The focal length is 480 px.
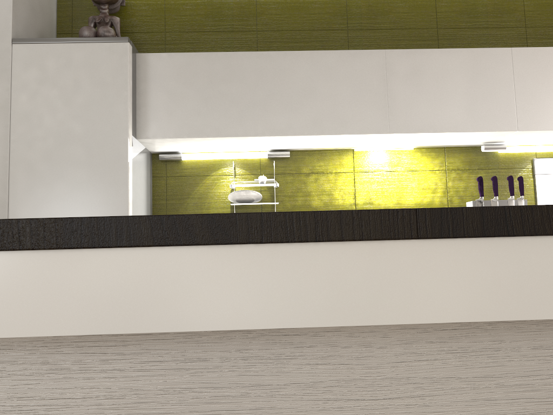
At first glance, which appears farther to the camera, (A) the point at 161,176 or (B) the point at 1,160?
(A) the point at 161,176

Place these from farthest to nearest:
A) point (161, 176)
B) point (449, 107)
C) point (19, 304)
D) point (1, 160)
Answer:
point (161, 176) > point (449, 107) > point (1, 160) > point (19, 304)

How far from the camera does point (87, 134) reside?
2181 millimetres

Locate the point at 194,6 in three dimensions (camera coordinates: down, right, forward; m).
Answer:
(-1.15, -0.47, 2.74)

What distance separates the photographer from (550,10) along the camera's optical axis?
2.80m

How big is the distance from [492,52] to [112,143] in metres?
1.92

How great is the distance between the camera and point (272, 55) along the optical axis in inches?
93.7

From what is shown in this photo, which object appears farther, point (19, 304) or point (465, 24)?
point (465, 24)

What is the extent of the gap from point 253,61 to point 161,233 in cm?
175

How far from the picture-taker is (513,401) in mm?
1001

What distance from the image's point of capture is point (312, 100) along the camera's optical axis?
236cm

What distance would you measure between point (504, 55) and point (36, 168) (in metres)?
2.32

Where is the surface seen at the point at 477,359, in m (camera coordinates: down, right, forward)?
(0.32, 0.42, 1.01)

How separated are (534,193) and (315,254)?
234 cm

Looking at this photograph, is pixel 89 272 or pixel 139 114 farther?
pixel 139 114

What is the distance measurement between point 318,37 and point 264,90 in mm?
627

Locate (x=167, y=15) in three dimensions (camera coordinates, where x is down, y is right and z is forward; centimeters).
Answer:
(-109, -62, 273)

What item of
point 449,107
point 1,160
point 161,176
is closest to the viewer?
point 1,160

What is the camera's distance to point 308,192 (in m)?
2.66

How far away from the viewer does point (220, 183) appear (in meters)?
2.65

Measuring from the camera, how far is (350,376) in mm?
996

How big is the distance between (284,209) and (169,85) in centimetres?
89

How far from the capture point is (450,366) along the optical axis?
100 cm
